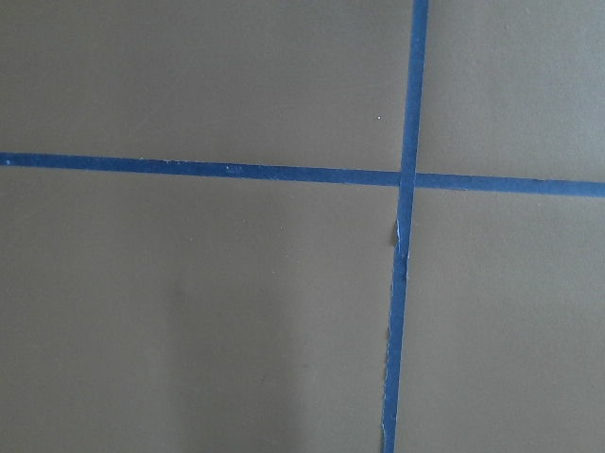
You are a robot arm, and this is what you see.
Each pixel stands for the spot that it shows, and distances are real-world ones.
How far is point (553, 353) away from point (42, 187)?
Looks like 38 centimetres.

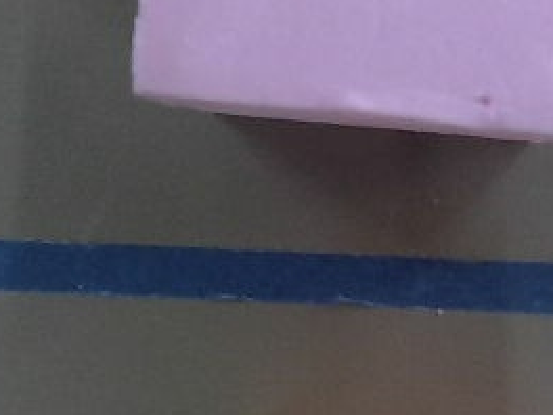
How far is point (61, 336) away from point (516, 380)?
Looks like 9 centimetres.

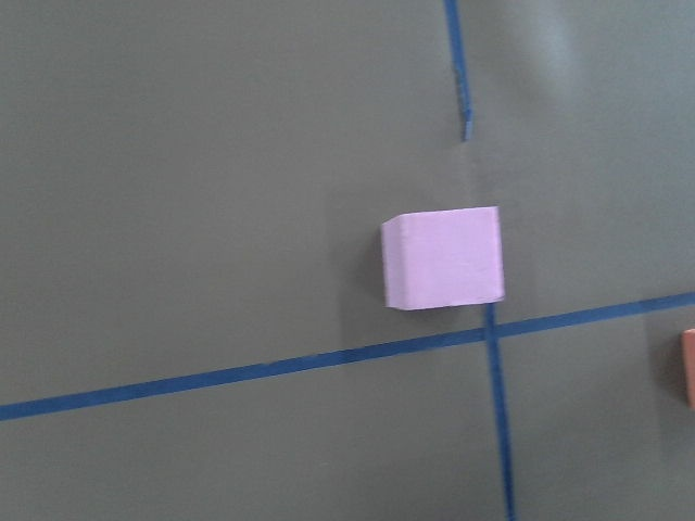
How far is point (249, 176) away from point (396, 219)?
Looks like 11 centimetres.

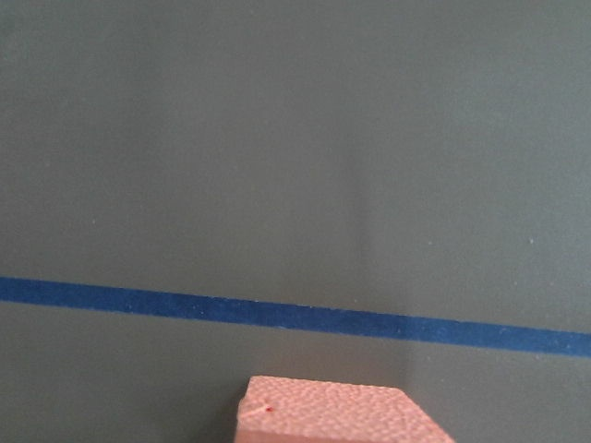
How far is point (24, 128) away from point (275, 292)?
Looks like 13 centimetres.

